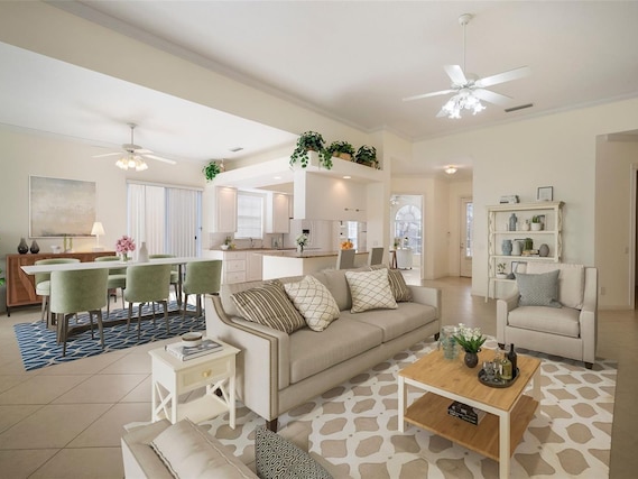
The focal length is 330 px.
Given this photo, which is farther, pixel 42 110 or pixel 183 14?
pixel 42 110

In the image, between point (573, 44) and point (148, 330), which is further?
point (148, 330)

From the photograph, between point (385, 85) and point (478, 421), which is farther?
point (385, 85)

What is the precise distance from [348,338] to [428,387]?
2.69 ft

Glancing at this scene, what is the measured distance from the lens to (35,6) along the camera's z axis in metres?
2.98

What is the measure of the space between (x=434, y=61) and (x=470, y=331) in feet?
10.6

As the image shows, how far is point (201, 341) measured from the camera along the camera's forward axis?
225 centimetres

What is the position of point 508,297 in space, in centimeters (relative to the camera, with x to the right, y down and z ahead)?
(209, 64, 353)

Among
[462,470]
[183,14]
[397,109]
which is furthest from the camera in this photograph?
[397,109]

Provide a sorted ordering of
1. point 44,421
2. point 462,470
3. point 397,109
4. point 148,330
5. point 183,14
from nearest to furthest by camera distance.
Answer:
point 462,470 → point 44,421 → point 183,14 → point 148,330 → point 397,109

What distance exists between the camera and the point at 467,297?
20.4ft

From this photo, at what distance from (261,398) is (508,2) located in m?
3.85

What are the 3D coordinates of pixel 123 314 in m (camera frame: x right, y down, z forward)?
(-2.97, 1.15, 5.17)

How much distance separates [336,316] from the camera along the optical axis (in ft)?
9.87

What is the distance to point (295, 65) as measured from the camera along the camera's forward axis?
4099 millimetres

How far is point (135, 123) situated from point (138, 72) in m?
1.84

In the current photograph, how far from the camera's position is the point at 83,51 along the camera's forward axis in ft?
10.6

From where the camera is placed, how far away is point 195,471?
0.75 metres

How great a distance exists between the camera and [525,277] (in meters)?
3.57

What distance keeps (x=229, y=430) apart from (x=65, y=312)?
254cm

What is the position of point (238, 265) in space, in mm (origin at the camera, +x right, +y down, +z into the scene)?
(-1815, 587, 7557)

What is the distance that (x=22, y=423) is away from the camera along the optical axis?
231 cm

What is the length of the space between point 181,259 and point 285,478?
4.84m
